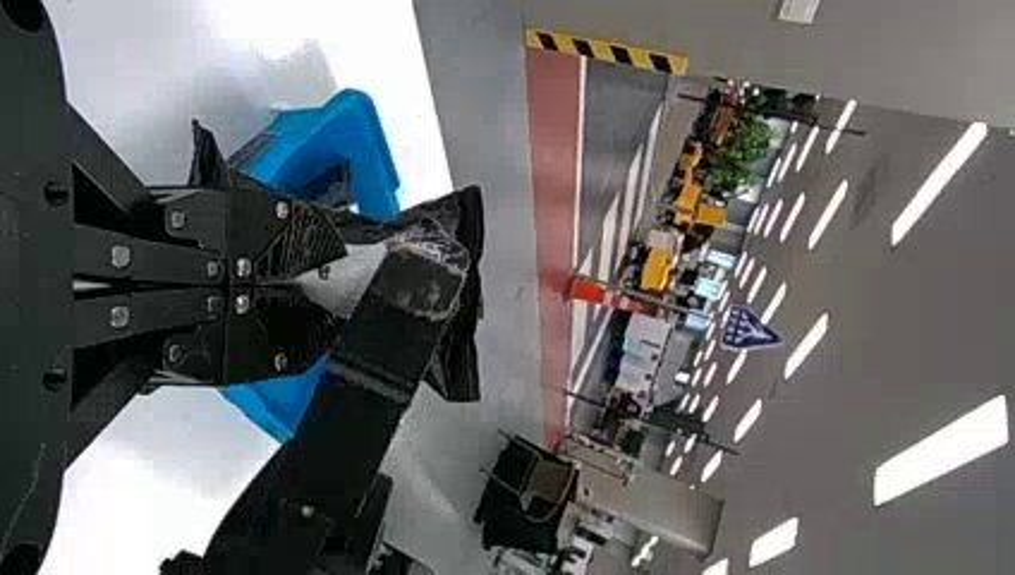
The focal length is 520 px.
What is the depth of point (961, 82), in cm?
188.1
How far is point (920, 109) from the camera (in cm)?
199.9
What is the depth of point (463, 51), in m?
2.177
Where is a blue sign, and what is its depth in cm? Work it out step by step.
Location: (748, 334)
Endpoints: (724, 327), (769, 327)
Size in pixels = 769 - 724 = 45 px
Physical size ≈ 36.8 cm
Depth = focal length · physical size / size in pixels = 520 · 36.8 / 45 = 425.2 cm
